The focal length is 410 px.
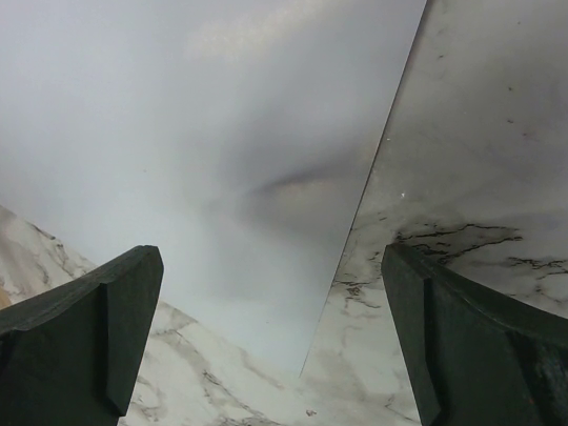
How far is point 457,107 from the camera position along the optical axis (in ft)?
0.39

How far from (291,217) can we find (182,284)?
0.300 ft

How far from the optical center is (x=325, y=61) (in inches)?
5.12

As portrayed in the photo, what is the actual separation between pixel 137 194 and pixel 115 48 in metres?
0.07

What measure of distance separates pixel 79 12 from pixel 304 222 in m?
0.13

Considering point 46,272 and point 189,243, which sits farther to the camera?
point 46,272

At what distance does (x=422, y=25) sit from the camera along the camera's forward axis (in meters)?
0.11

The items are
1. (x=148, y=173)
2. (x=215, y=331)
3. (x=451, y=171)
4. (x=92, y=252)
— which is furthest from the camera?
(x=92, y=252)

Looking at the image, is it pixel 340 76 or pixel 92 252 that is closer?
pixel 340 76

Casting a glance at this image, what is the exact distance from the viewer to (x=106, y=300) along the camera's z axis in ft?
0.35

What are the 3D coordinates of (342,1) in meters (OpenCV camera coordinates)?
(0.017, -0.062, 0.119)

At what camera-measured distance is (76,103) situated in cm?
19.7

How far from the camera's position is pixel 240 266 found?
19.6 centimetres

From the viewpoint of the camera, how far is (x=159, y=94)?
0.17 meters

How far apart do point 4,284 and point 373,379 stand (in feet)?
1.08

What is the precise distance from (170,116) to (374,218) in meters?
0.09

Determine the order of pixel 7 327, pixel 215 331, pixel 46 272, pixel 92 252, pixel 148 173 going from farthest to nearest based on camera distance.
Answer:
pixel 46 272 → pixel 92 252 → pixel 215 331 → pixel 148 173 → pixel 7 327

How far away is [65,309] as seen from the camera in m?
0.09

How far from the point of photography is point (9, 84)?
0.22 m

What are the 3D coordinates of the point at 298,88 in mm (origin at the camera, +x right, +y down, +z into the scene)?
(5, -42, 139)

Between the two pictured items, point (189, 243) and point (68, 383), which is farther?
point (189, 243)

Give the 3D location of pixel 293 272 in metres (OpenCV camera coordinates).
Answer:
(0.004, 0.026, 0.181)

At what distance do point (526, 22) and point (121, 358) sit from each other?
0.14 meters
